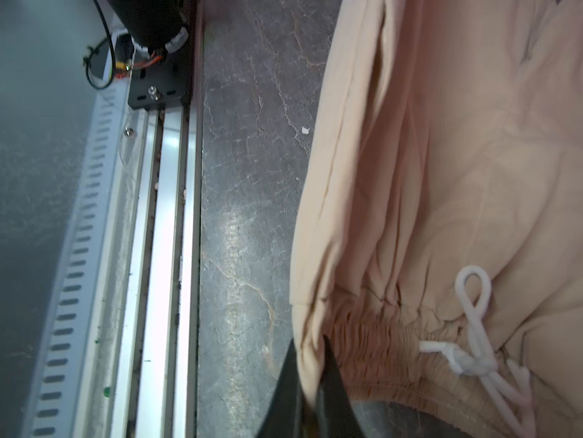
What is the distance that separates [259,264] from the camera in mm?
221

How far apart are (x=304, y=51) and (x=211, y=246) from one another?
0.239 metres

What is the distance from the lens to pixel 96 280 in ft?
0.770

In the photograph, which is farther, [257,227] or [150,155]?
[150,155]

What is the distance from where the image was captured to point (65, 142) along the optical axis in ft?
0.959

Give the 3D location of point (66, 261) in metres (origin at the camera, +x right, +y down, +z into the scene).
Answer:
(-0.212, 0.037, 0.245)

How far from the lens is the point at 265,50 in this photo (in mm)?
300

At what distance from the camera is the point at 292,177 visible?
0.243 metres

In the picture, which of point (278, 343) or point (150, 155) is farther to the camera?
point (150, 155)

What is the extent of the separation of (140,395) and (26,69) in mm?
418

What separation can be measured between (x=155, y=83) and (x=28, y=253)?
20.7cm

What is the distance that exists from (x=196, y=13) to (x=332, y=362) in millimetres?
424

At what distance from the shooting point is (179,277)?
230mm

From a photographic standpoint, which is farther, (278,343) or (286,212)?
(286,212)

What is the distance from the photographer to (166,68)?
294 millimetres

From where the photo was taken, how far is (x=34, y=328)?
0.749 ft

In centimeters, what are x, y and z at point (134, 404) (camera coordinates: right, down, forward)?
(-12.2, 13.5, 20.1)

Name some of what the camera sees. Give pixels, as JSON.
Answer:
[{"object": "white drawstring", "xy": [473, 322]}]
